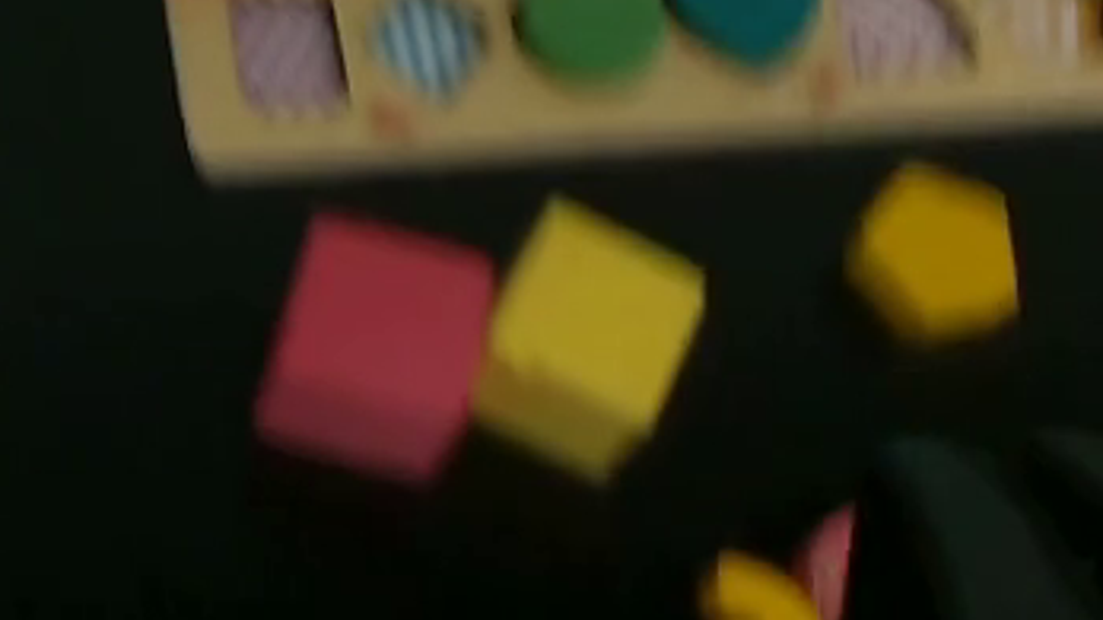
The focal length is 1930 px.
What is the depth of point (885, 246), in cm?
44.4
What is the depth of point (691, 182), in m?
0.466
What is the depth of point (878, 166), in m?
0.476
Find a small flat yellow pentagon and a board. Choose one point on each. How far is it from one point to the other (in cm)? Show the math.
Small flat yellow pentagon: at (932, 252), depth ≈ 44.4 cm
Board: at (201, 100), depth ≈ 46.1 cm
Difference across the image ≈ 17.1 cm
Depth difference = 46.1 - 44.4 = 1.7 cm
Straight-line distance = sqrt(difference across the image^2 + depth difference^2) = sqrt(17.1^2 + 1.7^2) = 17.2 cm
